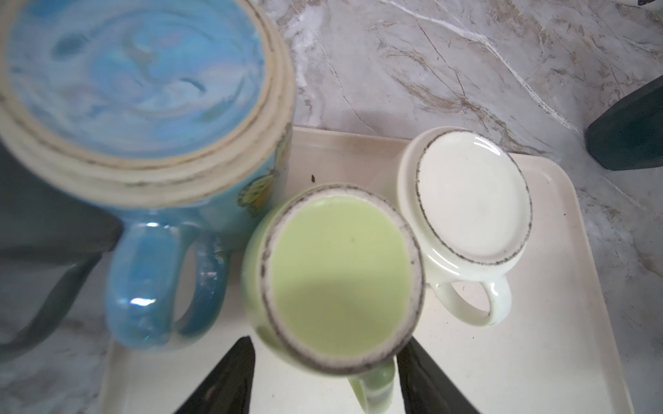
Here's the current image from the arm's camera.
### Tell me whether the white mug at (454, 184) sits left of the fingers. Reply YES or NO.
NO.

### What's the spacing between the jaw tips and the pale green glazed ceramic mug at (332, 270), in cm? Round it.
4 centimetres.

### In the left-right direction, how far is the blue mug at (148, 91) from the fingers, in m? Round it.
0.05 metres left.

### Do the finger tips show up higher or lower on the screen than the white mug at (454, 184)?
In the image, the finger tips appear lower than the white mug at (454, 184).

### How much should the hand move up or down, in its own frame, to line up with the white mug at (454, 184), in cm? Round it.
The gripper should go 5 centimetres up.

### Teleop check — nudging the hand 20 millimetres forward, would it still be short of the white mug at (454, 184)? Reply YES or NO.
YES.

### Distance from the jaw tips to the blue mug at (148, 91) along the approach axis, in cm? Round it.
1 centimetre.

